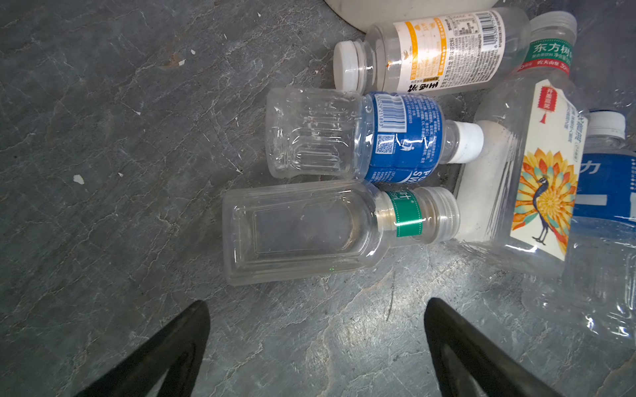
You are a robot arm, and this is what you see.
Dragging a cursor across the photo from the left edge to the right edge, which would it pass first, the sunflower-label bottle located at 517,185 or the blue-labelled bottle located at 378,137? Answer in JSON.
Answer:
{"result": "the blue-labelled bottle"}
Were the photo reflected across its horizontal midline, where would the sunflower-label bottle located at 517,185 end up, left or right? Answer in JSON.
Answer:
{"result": "right"}
